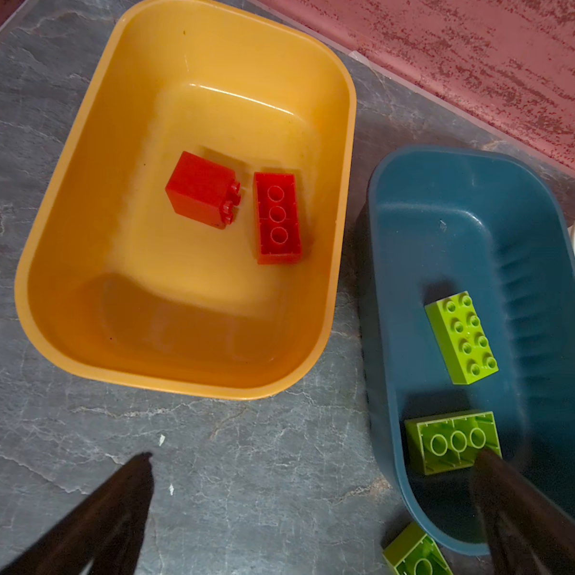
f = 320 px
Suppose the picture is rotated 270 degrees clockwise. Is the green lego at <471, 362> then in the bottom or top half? top
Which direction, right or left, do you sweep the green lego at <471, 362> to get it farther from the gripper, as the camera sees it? right
